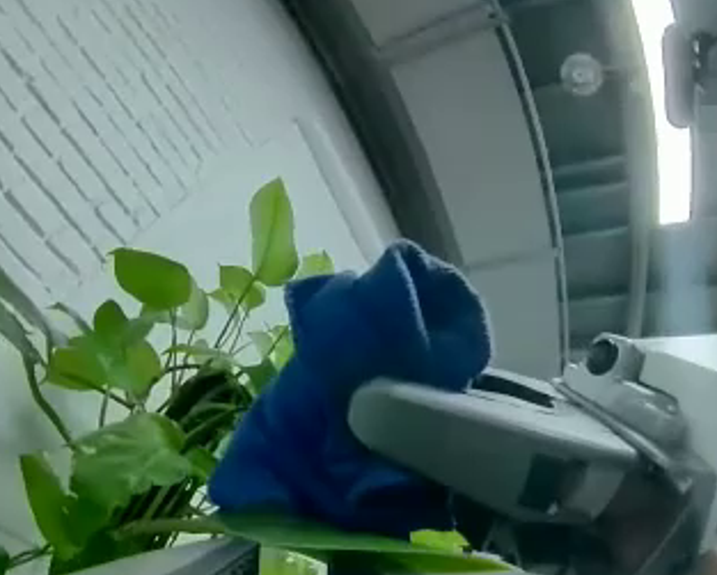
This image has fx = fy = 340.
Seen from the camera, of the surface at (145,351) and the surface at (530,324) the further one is the surface at (530,324).
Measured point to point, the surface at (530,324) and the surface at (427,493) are 249.3 cm apart.
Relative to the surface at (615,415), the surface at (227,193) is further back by 87.8 cm.
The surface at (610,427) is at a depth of 11.5 cm.
